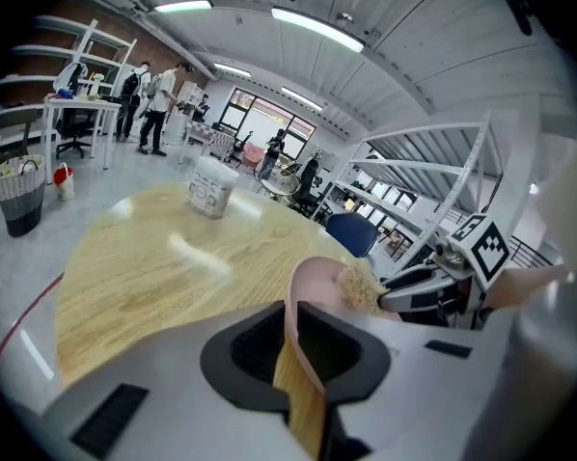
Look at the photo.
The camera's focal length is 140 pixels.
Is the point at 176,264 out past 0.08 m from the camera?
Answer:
yes
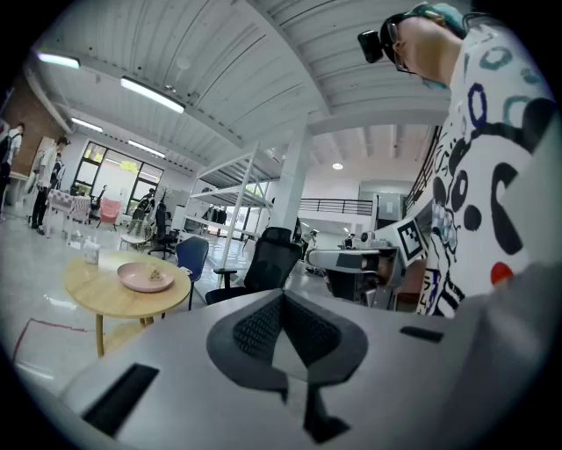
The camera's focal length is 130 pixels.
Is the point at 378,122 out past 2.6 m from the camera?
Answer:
no
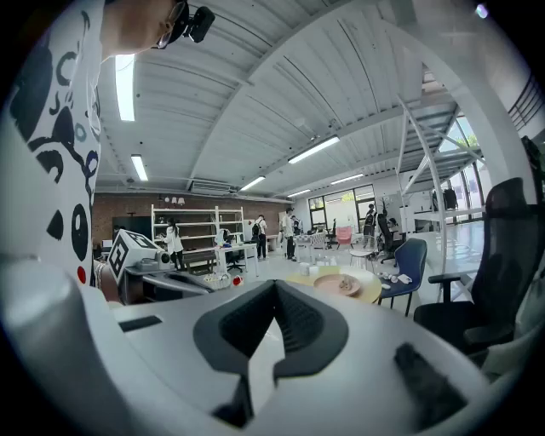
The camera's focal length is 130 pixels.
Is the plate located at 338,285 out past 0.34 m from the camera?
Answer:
yes
